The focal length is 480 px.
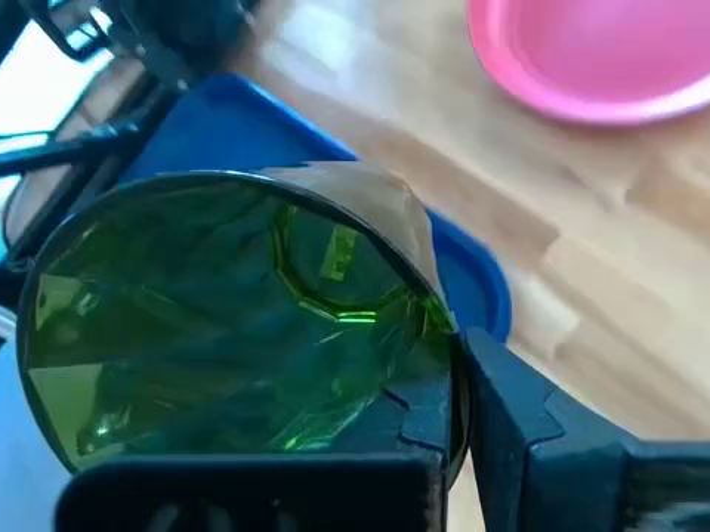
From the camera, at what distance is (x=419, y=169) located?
421mm

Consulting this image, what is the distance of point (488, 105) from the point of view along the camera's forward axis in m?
0.404

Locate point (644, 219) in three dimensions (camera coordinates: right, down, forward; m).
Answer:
(0.207, -0.033, 0.321)

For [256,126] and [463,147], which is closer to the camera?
[463,147]

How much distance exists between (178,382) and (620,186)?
32.7cm

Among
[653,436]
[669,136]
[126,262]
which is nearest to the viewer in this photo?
[126,262]

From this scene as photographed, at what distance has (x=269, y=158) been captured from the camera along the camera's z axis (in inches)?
19.96

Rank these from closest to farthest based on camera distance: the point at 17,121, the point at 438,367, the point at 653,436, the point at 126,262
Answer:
the point at 438,367 → the point at 126,262 → the point at 653,436 → the point at 17,121

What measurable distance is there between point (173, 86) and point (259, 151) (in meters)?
0.155

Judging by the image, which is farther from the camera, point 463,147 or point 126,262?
point 463,147

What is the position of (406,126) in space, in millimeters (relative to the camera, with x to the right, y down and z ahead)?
(48, -129, 439)

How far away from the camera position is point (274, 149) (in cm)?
50.7

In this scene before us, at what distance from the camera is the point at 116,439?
126 millimetres

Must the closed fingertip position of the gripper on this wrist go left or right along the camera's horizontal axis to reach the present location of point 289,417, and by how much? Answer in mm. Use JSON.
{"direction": "left", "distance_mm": 41}

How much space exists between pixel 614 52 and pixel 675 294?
0.652 ft

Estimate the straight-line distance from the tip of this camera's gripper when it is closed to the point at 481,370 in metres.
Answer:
0.026

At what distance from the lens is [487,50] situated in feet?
1.259

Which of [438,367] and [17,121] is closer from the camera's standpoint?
[438,367]

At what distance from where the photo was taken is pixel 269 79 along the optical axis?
0.541 m

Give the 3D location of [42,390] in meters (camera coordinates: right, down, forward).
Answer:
(-0.073, 0.030, 0.121)

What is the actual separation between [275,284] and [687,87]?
341 mm

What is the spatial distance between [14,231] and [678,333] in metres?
0.778

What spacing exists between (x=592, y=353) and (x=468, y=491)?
13.3cm

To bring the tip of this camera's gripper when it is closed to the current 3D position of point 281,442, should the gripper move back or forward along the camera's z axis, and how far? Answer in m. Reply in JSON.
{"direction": "forward", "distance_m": 0.025}

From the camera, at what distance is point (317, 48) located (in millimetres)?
519

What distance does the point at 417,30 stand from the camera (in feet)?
1.511

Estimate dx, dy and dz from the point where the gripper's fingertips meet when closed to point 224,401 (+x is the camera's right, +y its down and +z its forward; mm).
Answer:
(-59, 19, 30)
